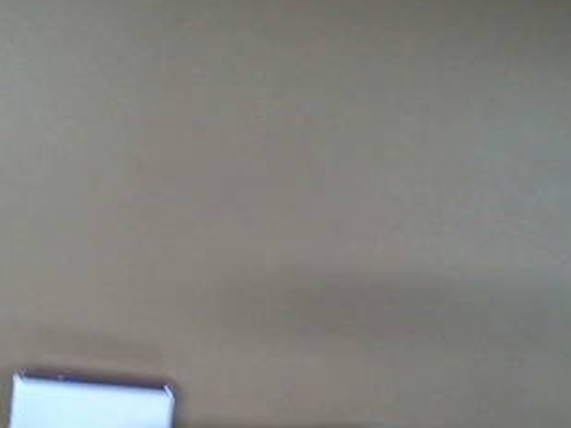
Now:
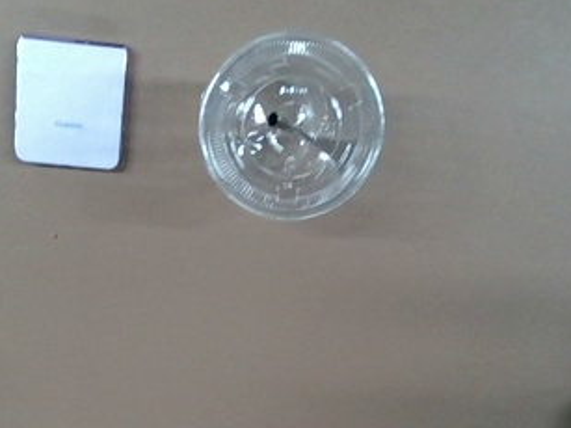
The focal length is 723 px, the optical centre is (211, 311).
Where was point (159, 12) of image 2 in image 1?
[218, 336]
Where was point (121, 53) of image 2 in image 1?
[165, 396]
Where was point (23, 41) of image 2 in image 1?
[21, 385]
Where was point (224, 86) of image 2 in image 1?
out of view
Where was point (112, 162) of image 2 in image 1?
out of view
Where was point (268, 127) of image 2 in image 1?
out of view
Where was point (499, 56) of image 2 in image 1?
out of view
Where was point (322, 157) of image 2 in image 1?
out of view
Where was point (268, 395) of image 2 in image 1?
out of view
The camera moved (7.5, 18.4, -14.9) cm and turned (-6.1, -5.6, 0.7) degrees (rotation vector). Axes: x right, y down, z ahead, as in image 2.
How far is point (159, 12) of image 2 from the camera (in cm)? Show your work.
In image 1: (218, 336)
Lens distortion: small
Without the rotation = (218, 336) rotated by (6.1, 5.6, -0.7) degrees = (289, 258)
Parallax in y = 258 - 12 = 246 px
Pixels from centre = 258 - 311 = -53 px
Depth = (focal length * move down - pixels from centre * move ahead) / parallax = (723 * 18.4 - (-53) * (-14.9)) / 246 = (13303.2 - 789.7) / 246 = 12513.5 / 246 = 50.9 cm
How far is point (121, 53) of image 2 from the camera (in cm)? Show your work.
In image 1: (165, 396)
Lens distortion: small
Without the rotation = (165, 396) rotated by (6.1, 5.6, -0.7) degrees = (236, 319)
Parallax in y = 319 - 53 = 266 px
Pixels from centre = 319 - 311 = 8 px
Depth = (focal length * move down - pixels from centre * move ahead) / parallax = (723 * 18.4 - 8 * (-14.9)) / 266 = (13303.2 - (-119.2)) / 266 = 13422.4 / 266 = 50.5 cm
